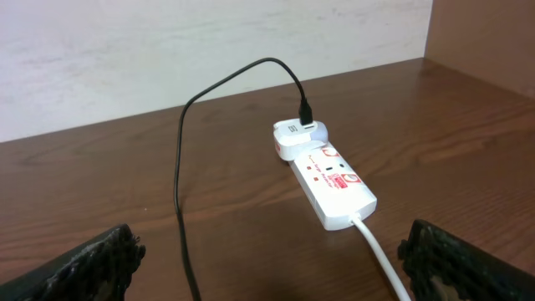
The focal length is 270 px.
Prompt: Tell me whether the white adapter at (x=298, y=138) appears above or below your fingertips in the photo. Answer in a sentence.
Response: The white adapter at (x=298, y=138) appears above the fingertips in the photo.

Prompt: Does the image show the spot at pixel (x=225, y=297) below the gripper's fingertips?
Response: Yes.

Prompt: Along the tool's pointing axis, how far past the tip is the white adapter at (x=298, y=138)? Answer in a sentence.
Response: The axial distance from the jaws to the white adapter at (x=298, y=138) is 24.9 cm.

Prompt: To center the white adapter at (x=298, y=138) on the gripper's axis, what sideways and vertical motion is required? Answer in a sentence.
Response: Move the gripper 4.0 cm to the right and 6.0 cm down.

